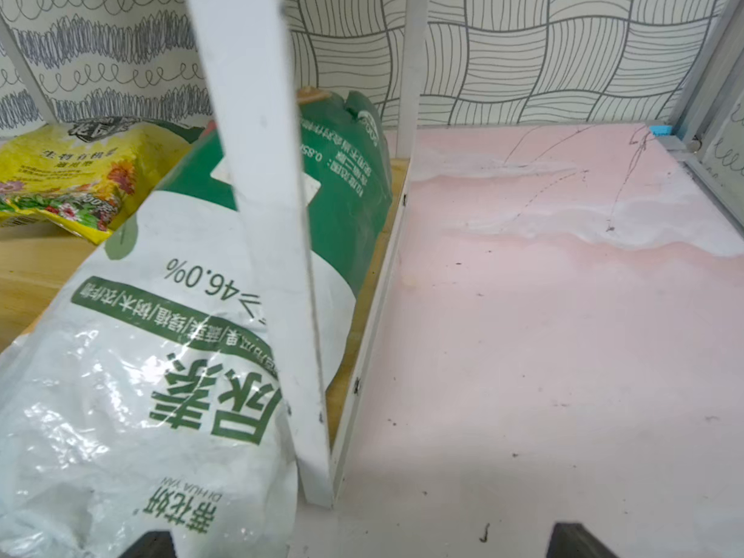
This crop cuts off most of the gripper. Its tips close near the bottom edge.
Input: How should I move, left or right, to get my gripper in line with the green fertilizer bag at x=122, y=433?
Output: Left
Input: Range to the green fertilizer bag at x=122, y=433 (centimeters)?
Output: 13.3 centimetres
